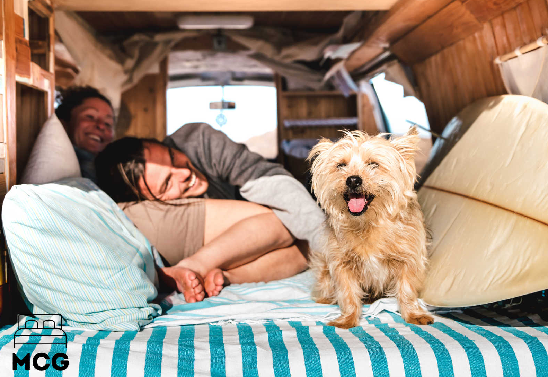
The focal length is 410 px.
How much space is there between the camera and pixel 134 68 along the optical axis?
437 centimetres

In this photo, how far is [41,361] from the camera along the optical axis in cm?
121

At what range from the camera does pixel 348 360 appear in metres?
1.22

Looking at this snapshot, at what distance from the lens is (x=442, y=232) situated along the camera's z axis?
5.73 ft

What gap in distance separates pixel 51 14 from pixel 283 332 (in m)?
2.00

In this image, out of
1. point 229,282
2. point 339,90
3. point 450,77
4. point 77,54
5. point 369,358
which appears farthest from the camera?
point 339,90

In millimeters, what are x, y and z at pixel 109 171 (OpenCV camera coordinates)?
(-971, -101, 2440)

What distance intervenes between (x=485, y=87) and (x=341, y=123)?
109 inches

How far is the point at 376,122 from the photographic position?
4.66 m

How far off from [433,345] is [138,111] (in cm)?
462

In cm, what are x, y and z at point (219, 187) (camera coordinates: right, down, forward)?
(-39, -1, 291)

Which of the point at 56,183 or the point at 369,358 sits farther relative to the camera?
the point at 56,183

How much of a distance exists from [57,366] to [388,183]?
120cm

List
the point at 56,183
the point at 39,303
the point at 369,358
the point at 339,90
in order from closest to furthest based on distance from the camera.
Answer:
1. the point at 369,358
2. the point at 39,303
3. the point at 56,183
4. the point at 339,90

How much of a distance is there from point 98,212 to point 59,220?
28 cm

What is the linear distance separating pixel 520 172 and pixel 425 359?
77cm

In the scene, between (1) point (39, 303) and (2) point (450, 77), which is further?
(2) point (450, 77)

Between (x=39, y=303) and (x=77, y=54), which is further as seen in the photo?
(x=77, y=54)

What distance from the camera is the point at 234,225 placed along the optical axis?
2225 mm

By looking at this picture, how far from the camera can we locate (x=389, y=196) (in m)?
1.51

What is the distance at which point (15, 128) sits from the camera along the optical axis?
1751mm

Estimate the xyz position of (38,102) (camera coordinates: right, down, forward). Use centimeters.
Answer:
(-121, -44, 212)

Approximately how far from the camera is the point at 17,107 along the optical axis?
198 cm
